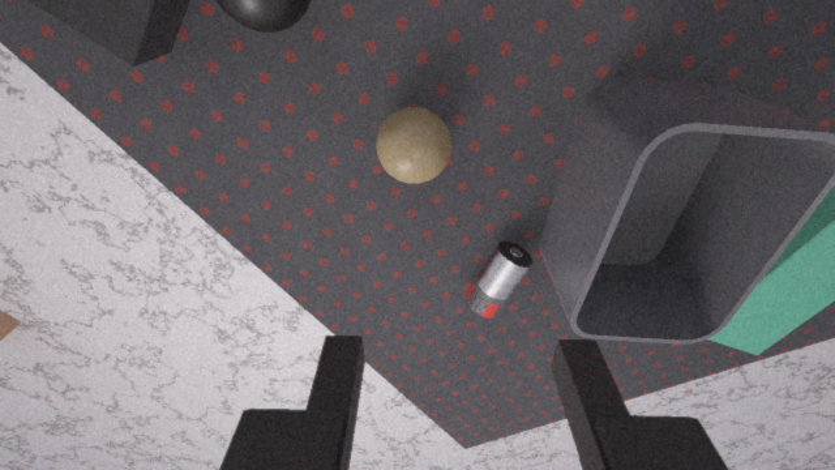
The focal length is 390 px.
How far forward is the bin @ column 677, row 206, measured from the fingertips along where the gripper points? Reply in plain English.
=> 0.153 m along the approach axis.
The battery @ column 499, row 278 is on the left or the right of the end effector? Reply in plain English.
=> The battery @ column 499, row 278? right.
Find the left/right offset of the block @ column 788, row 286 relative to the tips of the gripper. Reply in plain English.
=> Estimate: 0.220 m to the right.
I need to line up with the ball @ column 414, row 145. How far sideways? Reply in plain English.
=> Looks like 0.013 m to the left.
